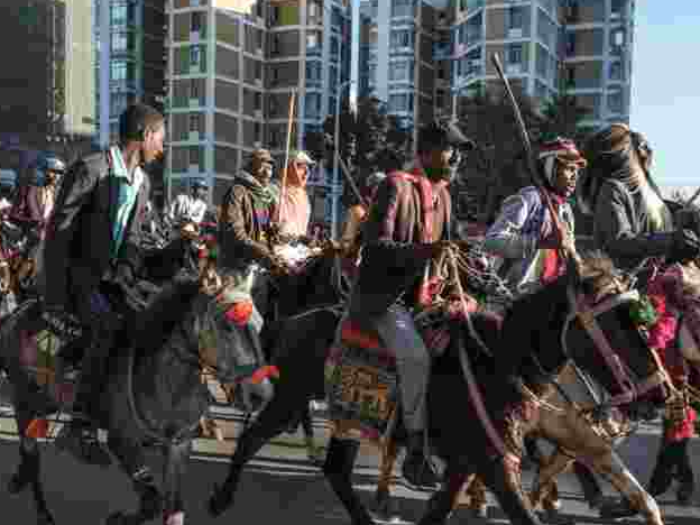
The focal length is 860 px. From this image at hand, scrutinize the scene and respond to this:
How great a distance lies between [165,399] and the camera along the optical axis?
16.4ft

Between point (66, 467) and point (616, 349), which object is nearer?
point (616, 349)

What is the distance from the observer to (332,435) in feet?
18.9

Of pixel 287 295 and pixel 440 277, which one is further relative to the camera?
pixel 287 295

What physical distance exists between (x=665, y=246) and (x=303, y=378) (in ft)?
9.23

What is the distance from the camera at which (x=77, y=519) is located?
246 inches

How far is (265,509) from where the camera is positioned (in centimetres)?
663

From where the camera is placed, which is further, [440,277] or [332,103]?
[332,103]

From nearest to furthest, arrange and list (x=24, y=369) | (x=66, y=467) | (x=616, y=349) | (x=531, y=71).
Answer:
1. (x=616, y=349)
2. (x=24, y=369)
3. (x=66, y=467)
4. (x=531, y=71)

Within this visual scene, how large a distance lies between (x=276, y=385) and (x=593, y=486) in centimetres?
261

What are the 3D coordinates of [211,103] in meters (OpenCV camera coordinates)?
(-11.57, -13.28, 73.51)

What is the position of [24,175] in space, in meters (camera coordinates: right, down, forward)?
(-4.85, -1.29, 13.17)

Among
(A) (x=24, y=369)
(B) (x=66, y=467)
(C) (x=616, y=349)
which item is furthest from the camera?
(B) (x=66, y=467)

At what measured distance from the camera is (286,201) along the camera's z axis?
996cm

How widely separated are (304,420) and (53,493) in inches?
88.4

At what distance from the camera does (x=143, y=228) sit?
6.41 m

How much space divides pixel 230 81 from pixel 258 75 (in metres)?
4.86

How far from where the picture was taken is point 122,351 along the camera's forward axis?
210 inches

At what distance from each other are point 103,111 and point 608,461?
7930cm

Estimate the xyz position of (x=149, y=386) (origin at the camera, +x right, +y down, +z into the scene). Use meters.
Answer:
(-1.17, 0.73, 5.07)

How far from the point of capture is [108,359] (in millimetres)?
5340

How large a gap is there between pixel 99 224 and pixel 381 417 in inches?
84.2

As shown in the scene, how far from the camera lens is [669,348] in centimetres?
594
